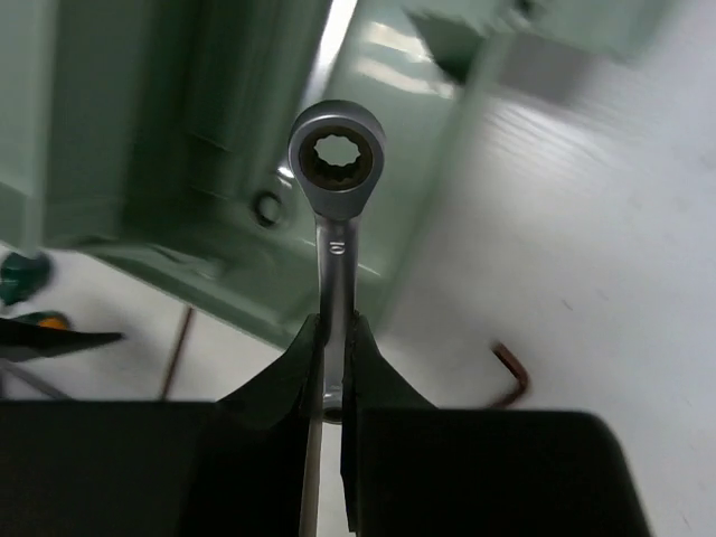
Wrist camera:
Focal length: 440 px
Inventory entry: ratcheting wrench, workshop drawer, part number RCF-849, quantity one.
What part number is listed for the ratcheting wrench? RCF-849
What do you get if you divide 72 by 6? 72 divided by 6 is 12.
How much further away from here is point <198, 253> than point <38, 207> (meters)? 0.074 m
How far off is the slim silver wrench at <336, 167> from whoever took this picture (meters)? 0.110 m
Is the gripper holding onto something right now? Yes, it has a metal tool pinched between its two dark fingers.
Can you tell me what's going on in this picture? A dark two-fingered gripper is holding a silver wrench up near the camera. Behind it, out of focus, a pale green box sits on a white surface. A bent reddish-brown piece and a few other blurry items lie around the box.
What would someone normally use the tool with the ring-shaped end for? It is normally used for tightening or loosening nuts and bolts.
So how far away from us is the pale green plastic toolbox at <213, 123> in this picture (meters)? 0.306 m
Need depth of point <347, 59> from the camera. In meters, please. 0.274 m
